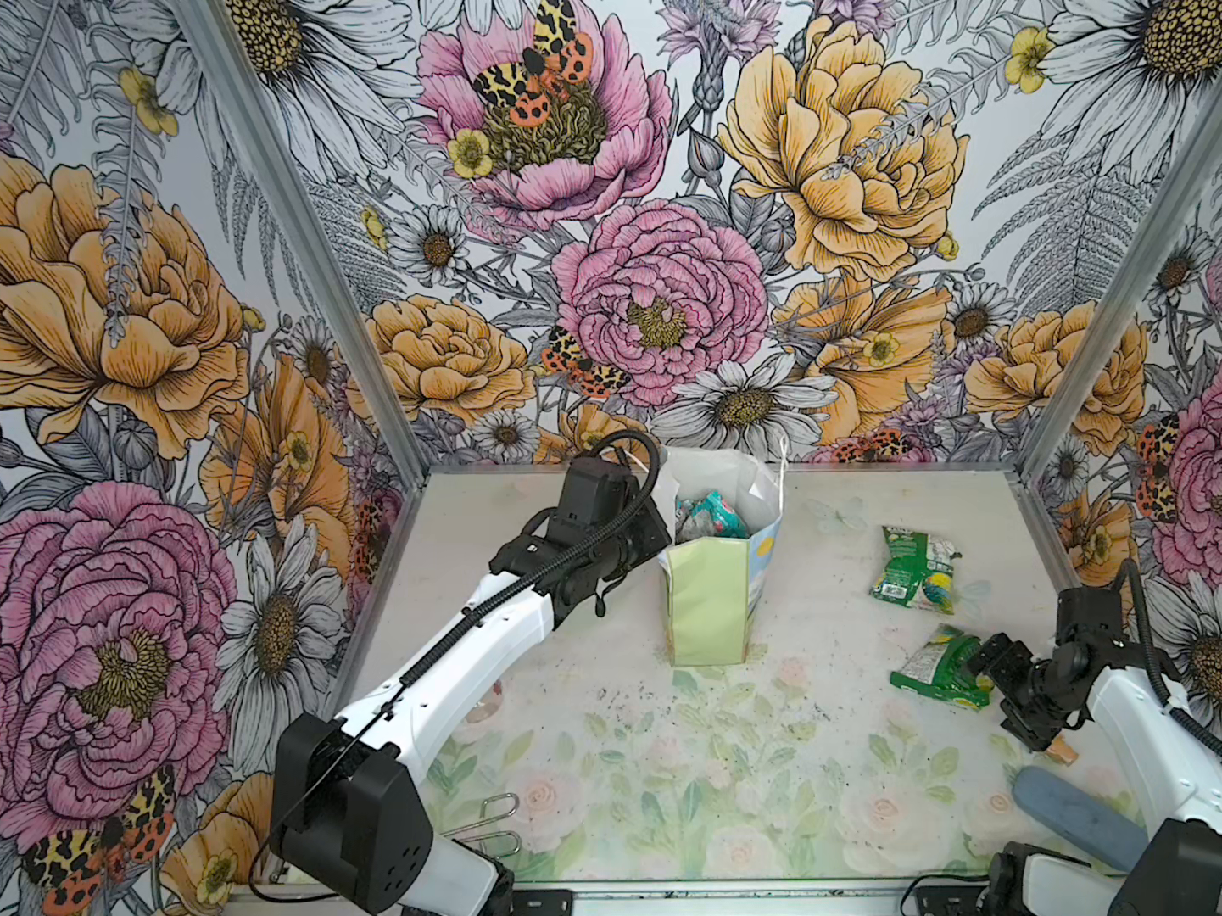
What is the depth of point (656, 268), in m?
0.971
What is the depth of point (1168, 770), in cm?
47.7
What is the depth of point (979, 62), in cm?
77.9
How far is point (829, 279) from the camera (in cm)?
98.8
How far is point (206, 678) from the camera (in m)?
0.745
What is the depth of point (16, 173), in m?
0.535
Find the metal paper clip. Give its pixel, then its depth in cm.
(466, 830), 82.8 cm
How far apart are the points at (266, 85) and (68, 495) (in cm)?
55.5
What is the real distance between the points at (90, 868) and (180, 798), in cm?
10.2
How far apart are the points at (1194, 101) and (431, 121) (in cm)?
96.3
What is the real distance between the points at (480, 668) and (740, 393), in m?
0.775
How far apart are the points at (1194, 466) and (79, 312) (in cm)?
127.5
